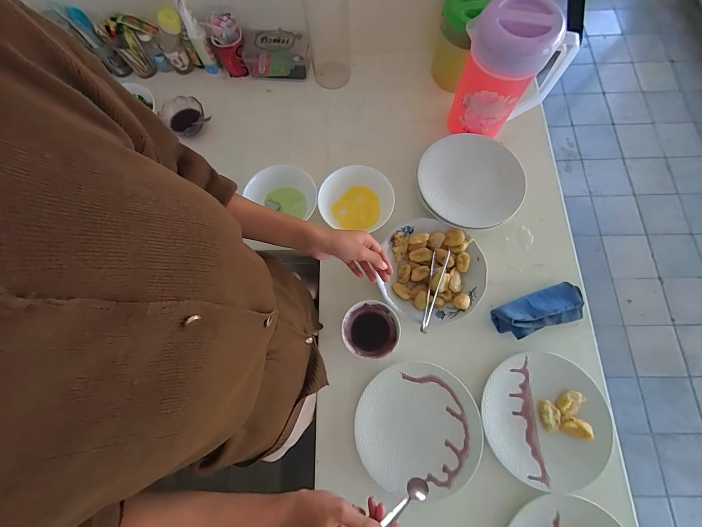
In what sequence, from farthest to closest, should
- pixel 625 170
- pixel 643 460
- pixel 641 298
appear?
pixel 625 170
pixel 641 298
pixel 643 460

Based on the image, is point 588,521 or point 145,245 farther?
point 588,521

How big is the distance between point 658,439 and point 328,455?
1491 millimetres

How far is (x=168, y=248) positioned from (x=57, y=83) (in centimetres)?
11.5

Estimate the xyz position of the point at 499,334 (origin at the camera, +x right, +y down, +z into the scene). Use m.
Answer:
(0.272, 0.130, 0.545)

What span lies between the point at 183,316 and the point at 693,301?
6.729ft

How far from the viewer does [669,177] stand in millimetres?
1558

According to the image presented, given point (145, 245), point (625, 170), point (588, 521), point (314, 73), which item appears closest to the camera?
point (145, 245)

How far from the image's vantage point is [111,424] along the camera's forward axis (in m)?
0.18

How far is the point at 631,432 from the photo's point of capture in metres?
1.20

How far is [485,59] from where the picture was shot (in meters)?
0.50

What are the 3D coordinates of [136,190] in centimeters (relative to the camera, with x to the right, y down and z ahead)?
(-14.7, -5.0, 20.4)

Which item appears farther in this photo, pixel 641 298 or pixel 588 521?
pixel 641 298

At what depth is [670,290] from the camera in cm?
138.1

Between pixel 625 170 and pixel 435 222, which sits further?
pixel 625 170

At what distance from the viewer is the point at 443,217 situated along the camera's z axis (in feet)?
1.87

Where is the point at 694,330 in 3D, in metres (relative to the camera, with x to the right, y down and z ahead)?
(1.537, 0.300, 1.332)

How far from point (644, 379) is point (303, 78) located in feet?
5.77

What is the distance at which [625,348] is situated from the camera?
131.8cm

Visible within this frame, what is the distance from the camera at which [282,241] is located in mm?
442

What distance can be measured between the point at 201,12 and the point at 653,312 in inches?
78.91

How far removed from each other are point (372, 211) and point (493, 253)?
26.0 cm

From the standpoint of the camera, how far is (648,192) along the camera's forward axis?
60.36 inches
